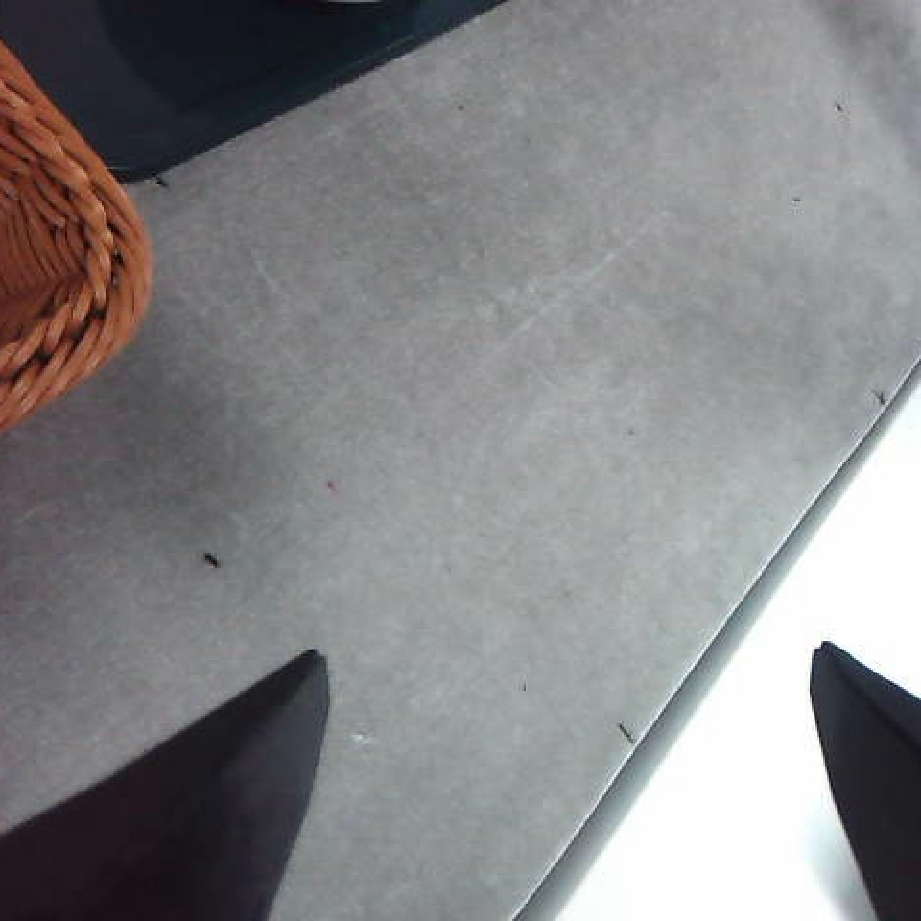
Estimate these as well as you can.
Measured at the fingertips, my distance to the basket near (48, 263) is 17.9 centimetres.
